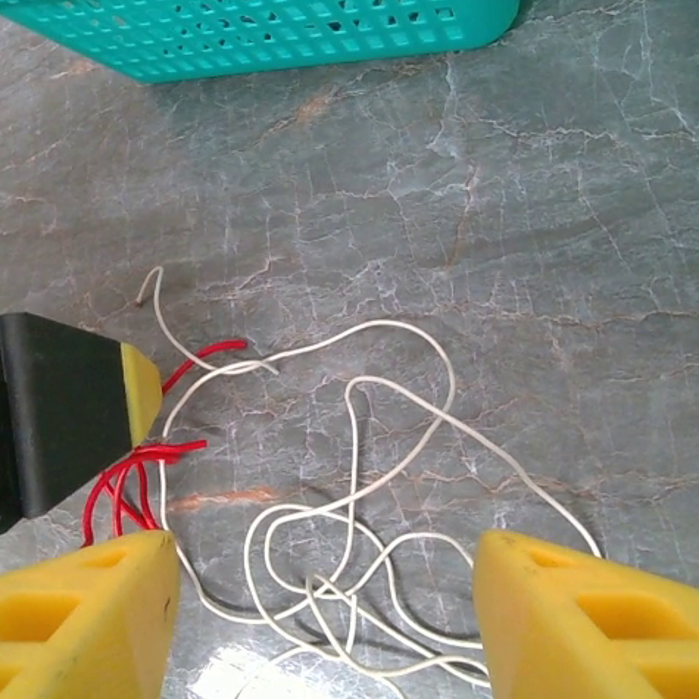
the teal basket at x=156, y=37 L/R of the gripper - Left
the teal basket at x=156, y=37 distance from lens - 23.8 cm
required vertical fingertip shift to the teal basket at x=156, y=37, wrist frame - 8.2 cm up
